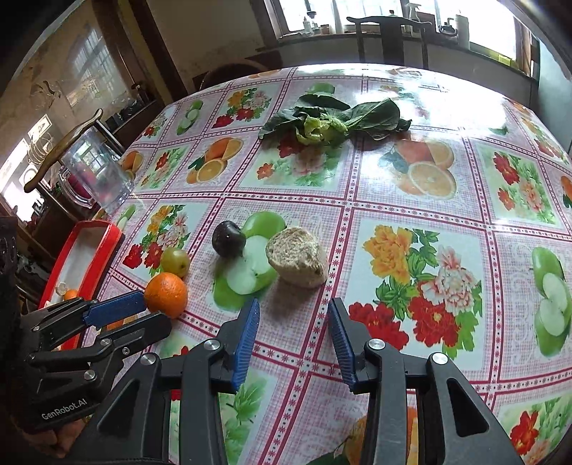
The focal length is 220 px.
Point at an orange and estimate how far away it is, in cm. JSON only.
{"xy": [165, 291], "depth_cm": 13.3}
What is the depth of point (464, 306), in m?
0.104
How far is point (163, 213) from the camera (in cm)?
23.3
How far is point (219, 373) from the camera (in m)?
0.067
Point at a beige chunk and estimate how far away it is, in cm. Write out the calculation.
Location: (295, 252)
Edge pixels: (277, 233), (321, 284)
Size in the image = √((321 − 277)² + (284 − 233)²) = 67 px
Actual size ≈ 4.2 cm
Distance from the camera = focal length × actual size ÷ size in the image = 220 × 4.2 ÷ 67 = 13.8 cm
